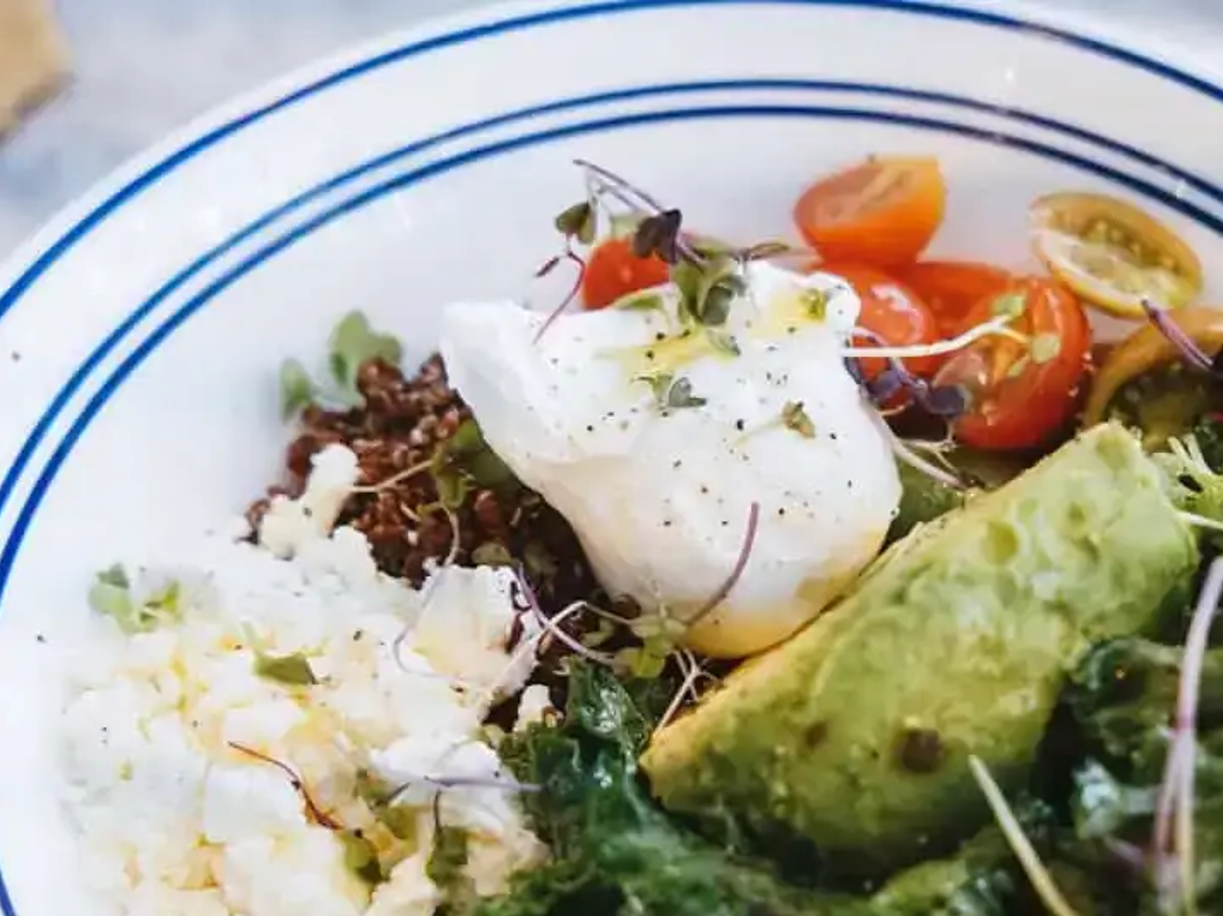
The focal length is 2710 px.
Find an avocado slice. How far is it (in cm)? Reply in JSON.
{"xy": [932, 666], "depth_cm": 32.4}
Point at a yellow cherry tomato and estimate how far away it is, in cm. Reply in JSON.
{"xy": [1112, 253], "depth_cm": 40.6}
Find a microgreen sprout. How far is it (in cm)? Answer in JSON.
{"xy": [1187, 752], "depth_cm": 30.2}
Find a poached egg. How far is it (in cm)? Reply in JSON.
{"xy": [693, 448], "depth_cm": 36.9}
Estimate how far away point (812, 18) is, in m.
0.42
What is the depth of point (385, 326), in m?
0.42
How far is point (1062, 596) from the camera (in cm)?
32.8
